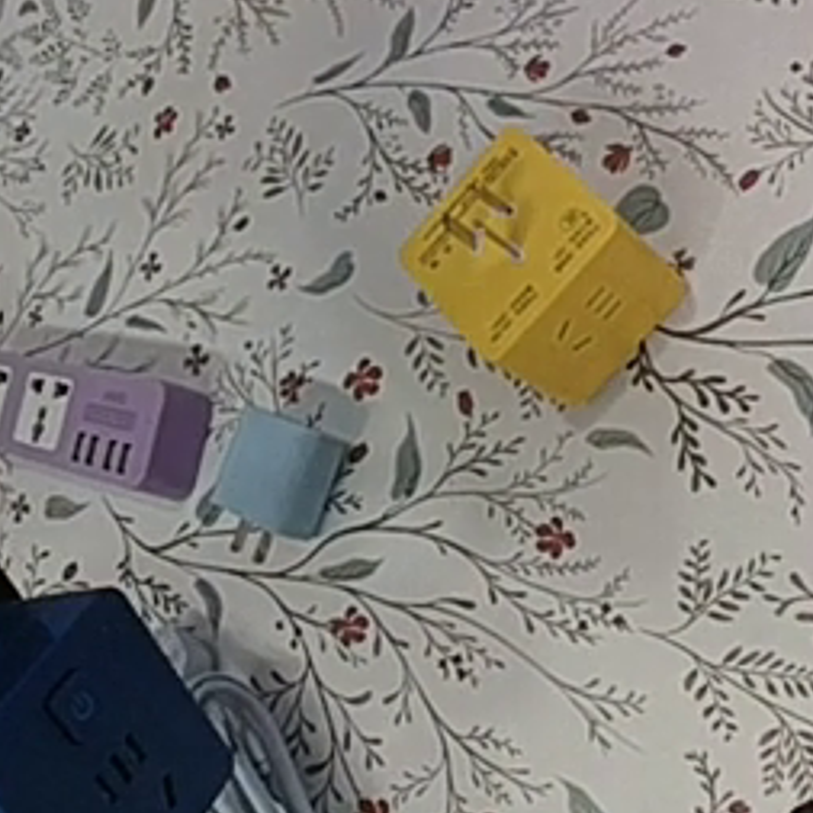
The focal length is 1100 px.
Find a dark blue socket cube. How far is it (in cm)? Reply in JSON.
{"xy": [56, 759], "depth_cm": 20.7}
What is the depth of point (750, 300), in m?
0.339
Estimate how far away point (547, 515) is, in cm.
36.5
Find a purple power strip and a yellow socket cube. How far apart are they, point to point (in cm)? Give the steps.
Purple power strip: pixel (104, 428), depth ≈ 47.1 cm
Yellow socket cube: pixel (531, 268), depth ≈ 32.5 cm
Difference in the image plane ≈ 16.4 cm
Depth difference = 47.1 − 32.5 = 14.6 cm
Distance = √(difference in the image plane² + depth difference²) = √(16.4² + 14.6²) = 22.0 cm
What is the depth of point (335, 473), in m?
0.425
